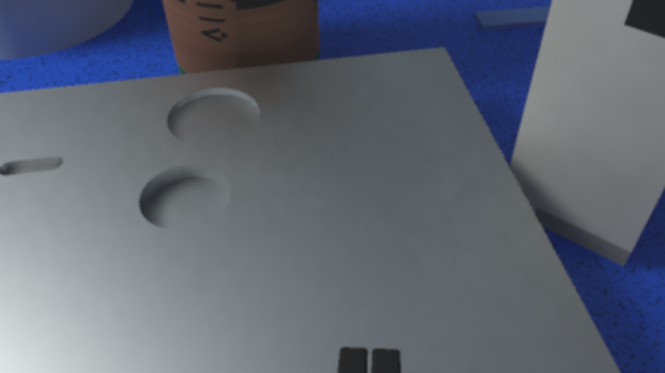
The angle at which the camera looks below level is 46 deg.
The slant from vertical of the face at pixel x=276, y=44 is 0 deg.
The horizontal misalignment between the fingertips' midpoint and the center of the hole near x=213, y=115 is 5 inches.
